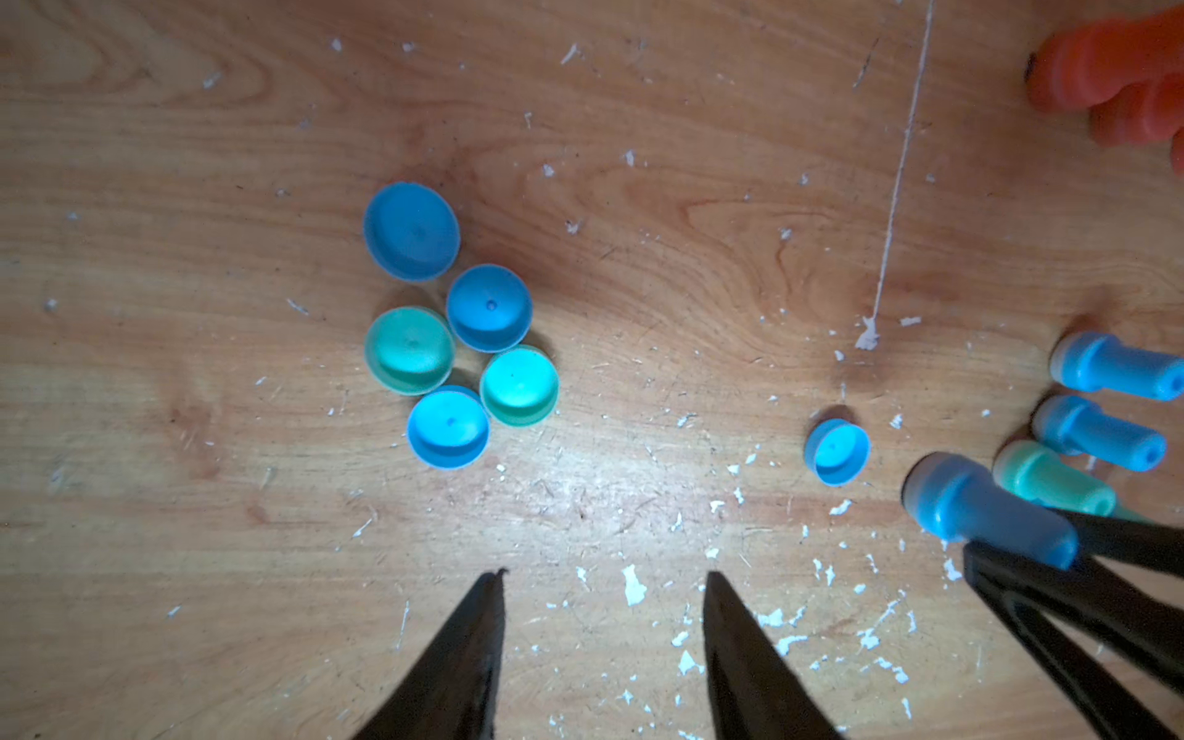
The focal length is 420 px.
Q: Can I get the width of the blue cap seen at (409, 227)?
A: 27 mm
